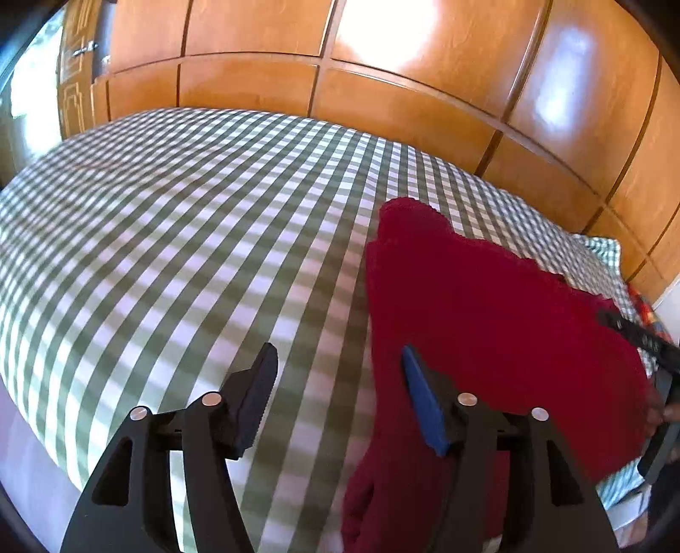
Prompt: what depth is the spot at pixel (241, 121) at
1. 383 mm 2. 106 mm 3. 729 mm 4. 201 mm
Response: 1

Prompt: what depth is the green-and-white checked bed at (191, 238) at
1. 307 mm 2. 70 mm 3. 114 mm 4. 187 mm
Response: 4

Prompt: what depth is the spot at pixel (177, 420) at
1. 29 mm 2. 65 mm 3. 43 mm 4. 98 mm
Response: 2

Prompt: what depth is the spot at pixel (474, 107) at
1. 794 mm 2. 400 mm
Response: 2

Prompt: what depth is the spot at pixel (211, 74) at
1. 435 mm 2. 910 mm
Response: 1

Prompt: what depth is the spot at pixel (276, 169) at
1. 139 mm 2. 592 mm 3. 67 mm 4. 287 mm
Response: 4

